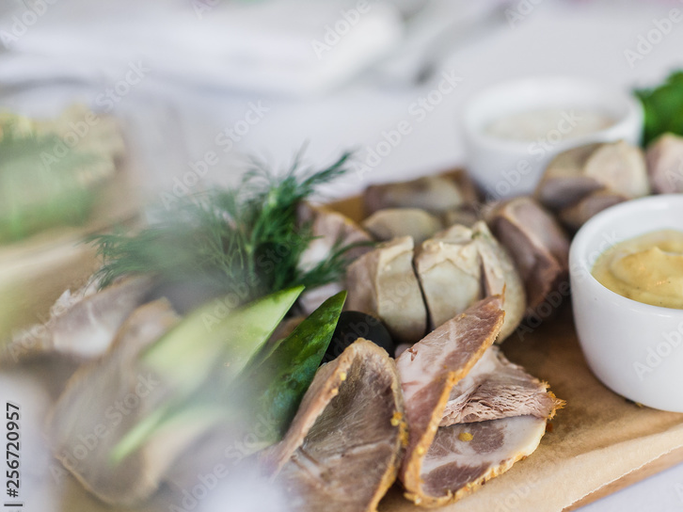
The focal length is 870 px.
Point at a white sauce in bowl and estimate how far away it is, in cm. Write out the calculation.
Location: (548, 123)
Opposite edges: (484, 128), (614, 119)
Span in the image = sqrt((614 - 484)**2 + (128 - 119)**2) = 130 px
Real span ~ 5.7 cm
Distance = focal length * real span / span in the image = 870 * 5.7 / 130 = 38.1 cm
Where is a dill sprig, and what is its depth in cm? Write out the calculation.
Location: (230, 238)
Opposite edges: (103, 263), (340, 242)
Span in the image = sqrt((340 - 103)**2 + (263 - 242)**2) = 238 px
Real span ~ 7.5 cm
Distance = focal length * real span / span in the image = 870 * 7.5 / 238 = 27.4 cm
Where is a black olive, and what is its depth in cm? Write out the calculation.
Location: (357, 330)
Opposite edges: (331, 338), (386, 328)
Span in the image = sqrt((386 - 331)**2 + (338 - 328)**2) = 56 px
Real span ~ 1.7 cm
Distance = focal length * real span / span in the image = 870 * 1.7 / 56 = 26.4 cm
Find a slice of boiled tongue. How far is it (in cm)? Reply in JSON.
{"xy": [341, 448], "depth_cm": 23.3}
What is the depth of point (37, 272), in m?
0.22
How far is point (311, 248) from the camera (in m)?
0.29
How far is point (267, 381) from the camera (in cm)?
23.9
